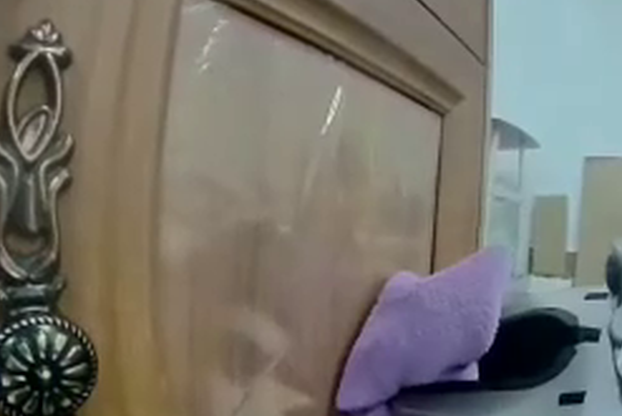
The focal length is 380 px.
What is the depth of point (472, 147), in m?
0.258
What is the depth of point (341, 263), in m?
0.169
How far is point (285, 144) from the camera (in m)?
0.136
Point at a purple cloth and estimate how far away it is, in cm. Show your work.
Pixel: (429, 329)
Opposite edges: (373, 306), (474, 359)
Span in the image = sqrt((474 - 373)^2 + (359 - 306)^2) = 114 px
Physical span: about 5.0 cm
Depth = focal length * physical span / span in the image = 380 * 5.0 / 114 = 16.7 cm
